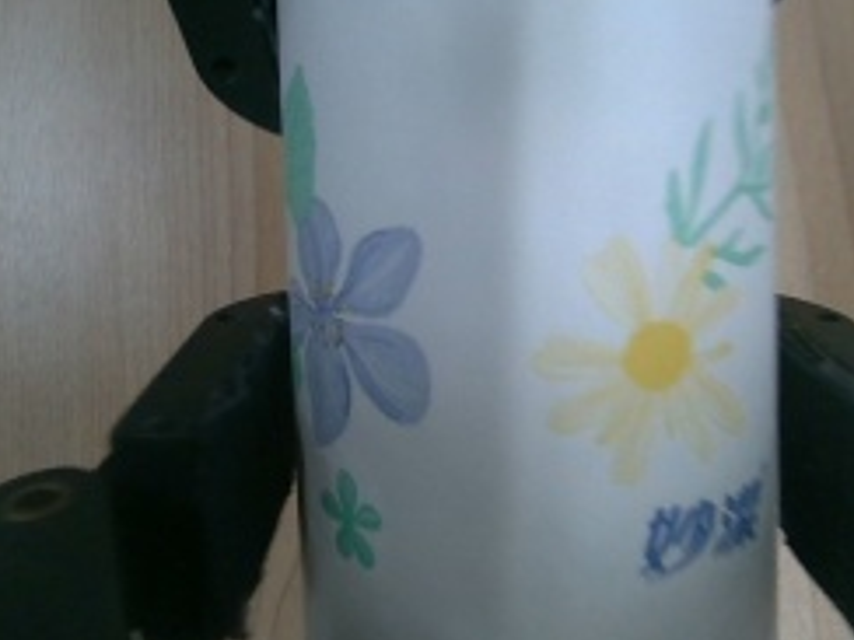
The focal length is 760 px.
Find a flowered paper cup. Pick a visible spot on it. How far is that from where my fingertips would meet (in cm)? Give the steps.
Where the fingertips would meet: pixel (510, 344), depth ≈ 11.2 cm
Flowered paper cup: pixel (526, 22), depth ≈ 5.4 cm
Forward = object depth − fingertip depth = 5.4 − 11.2 = -5.8 cm
Right of the fingertips ≈ -0.3 cm
Down from the fingertips ≈ -2.6 cm
Distance = √(forward² + right² + down²) = √((-5.8)² + (-0.3)² + (-2.6)²) = 6.4 cm
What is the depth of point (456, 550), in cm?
6.3
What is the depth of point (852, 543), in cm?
7.2
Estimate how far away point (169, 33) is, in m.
0.168
